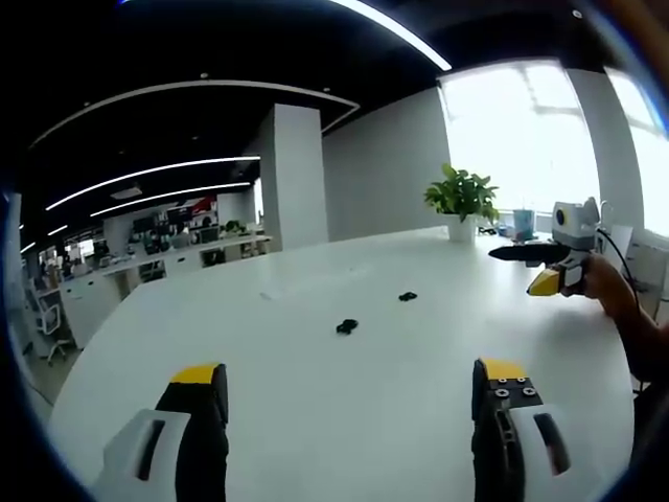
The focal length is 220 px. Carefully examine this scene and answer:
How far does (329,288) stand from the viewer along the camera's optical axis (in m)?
0.471

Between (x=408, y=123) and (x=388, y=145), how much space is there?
41.4cm

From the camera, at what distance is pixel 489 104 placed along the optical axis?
1568 mm

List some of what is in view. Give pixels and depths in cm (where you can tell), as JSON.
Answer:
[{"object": "leafy potted plant", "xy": [461, 199], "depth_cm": 84.8}, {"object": "bright window", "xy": [523, 141]}]

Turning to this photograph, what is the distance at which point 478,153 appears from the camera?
190.8 centimetres

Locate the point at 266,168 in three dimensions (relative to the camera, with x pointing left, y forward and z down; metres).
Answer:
(1.062, 2.648, -1.270)

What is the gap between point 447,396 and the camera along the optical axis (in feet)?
0.502

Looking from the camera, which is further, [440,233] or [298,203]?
[298,203]

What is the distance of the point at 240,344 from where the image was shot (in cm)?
26.2

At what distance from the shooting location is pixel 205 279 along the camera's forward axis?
620mm

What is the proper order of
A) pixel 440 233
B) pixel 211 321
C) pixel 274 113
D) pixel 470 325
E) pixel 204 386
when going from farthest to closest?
pixel 274 113 → pixel 440 233 → pixel 211 321 → pixel 470 325 → pixel 204 386

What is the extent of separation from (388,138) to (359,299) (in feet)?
9.255

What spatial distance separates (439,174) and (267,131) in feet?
7.394

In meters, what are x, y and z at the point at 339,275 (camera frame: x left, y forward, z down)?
(0.016, 0.556, 0.029)

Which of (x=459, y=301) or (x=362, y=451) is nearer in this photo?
(x=362, y=451)

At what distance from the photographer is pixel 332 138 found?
3.265 metres

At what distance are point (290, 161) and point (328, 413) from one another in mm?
2795

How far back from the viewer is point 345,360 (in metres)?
0.227
